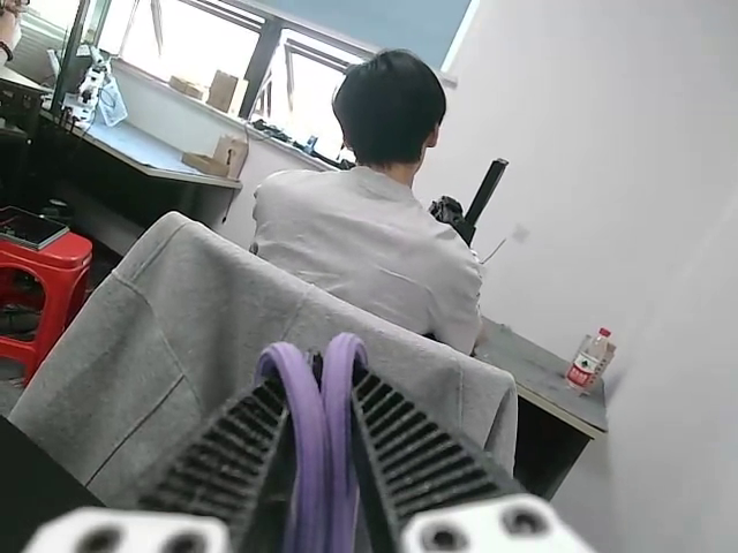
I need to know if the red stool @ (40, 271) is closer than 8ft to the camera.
yep
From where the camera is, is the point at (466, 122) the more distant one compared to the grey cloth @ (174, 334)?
yep
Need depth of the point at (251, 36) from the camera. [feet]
8.4ft
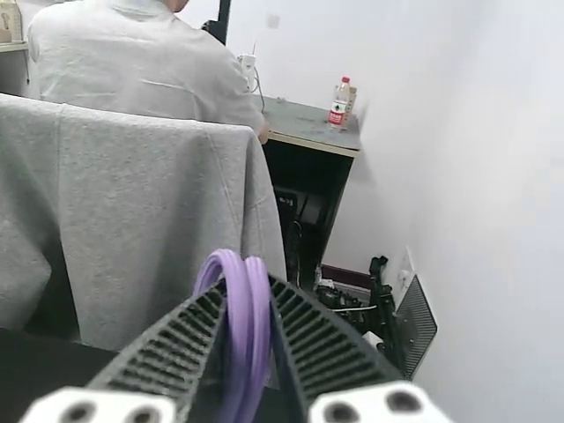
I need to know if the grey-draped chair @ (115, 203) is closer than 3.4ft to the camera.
yep
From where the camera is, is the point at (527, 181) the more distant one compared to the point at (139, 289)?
yep
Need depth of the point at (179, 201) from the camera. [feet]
2.0ft
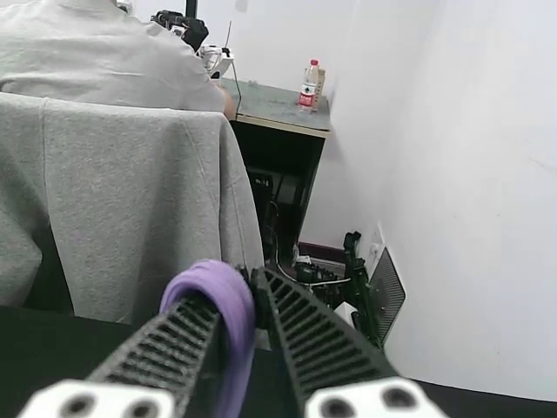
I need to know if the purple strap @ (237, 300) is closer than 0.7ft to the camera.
yep
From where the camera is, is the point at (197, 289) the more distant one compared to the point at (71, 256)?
nope
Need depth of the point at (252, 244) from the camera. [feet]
2.5ft
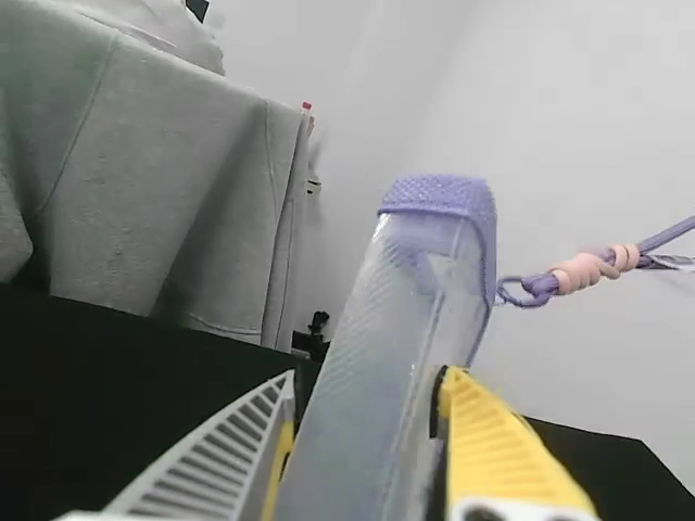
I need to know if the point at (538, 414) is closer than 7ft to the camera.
yep
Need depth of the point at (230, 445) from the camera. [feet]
0.3ft
